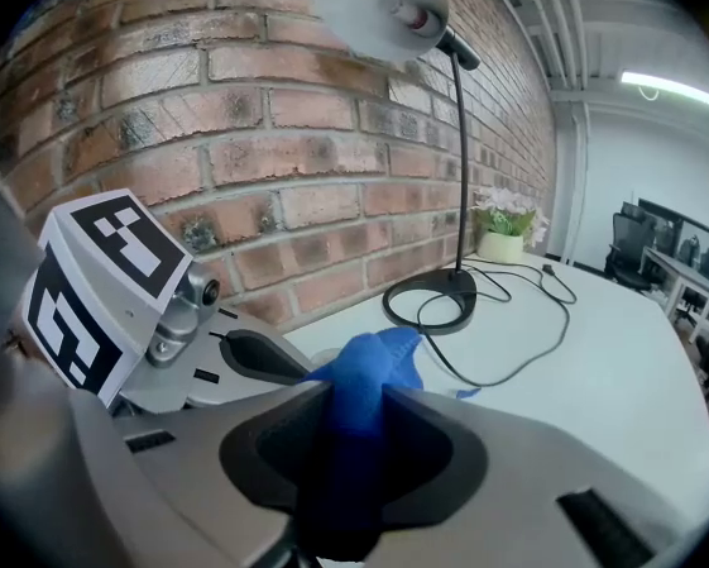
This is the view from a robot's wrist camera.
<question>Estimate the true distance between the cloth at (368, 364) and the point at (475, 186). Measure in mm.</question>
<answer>A string stretched from the cloth at (368, 364) to the point at (475, 186) would measure 559 mm.</answer>
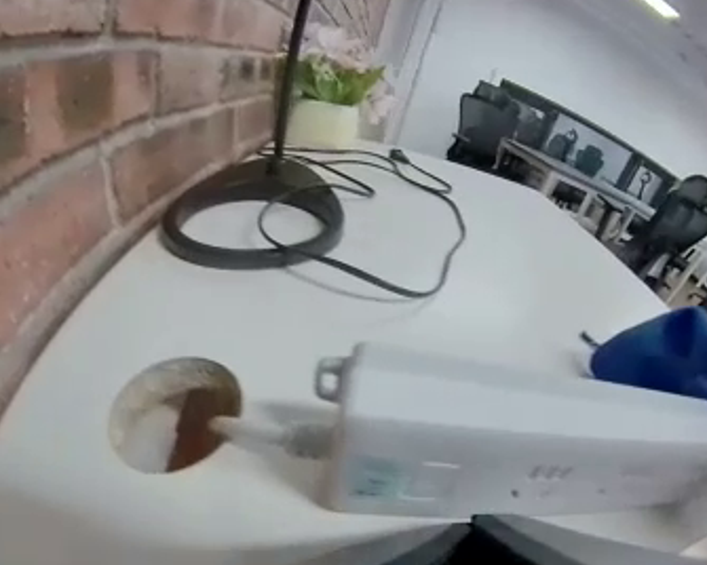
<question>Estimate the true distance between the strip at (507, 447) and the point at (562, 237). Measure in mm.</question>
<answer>A string stretched from the strip at (507, 447) to the point at (562, 237) would measure 471 mm.</answer>
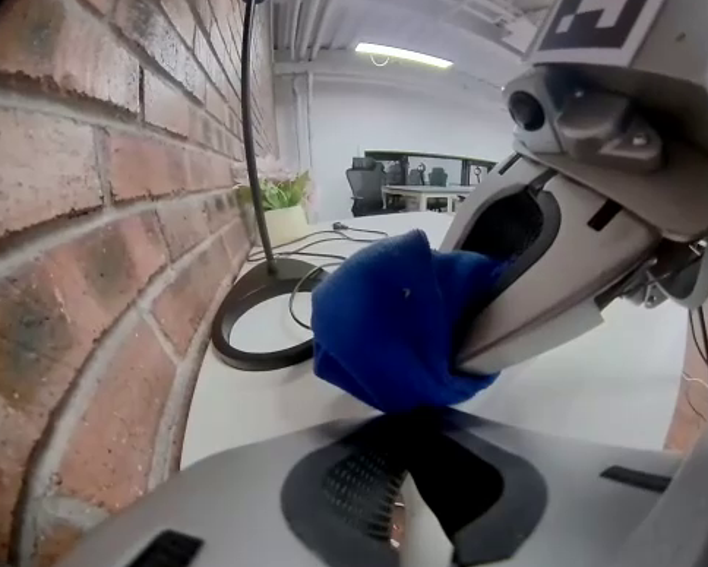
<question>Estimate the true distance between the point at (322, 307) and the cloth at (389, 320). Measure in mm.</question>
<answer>A string stretched from the point at (322, 307) to the cloth at (389, 320) would measure 32 mm.</answer>
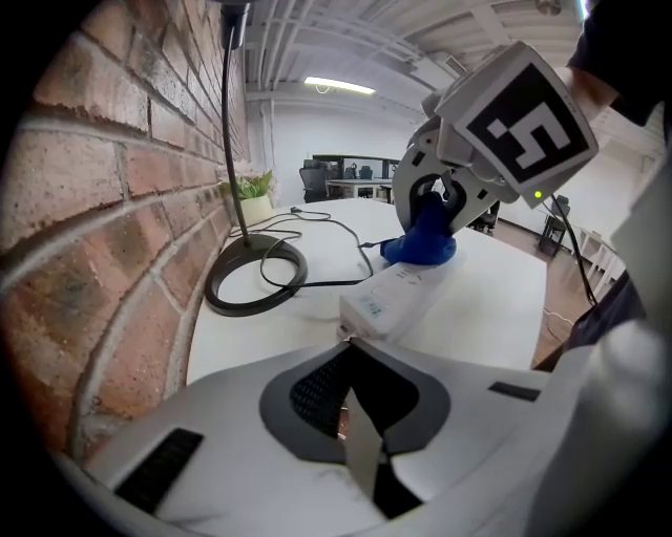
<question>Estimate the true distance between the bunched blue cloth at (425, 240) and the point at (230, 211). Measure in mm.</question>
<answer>A string stretched from the bunched blue cloth at (425, 240) to the point at (230, 211) would measure 530 mm.</answer>
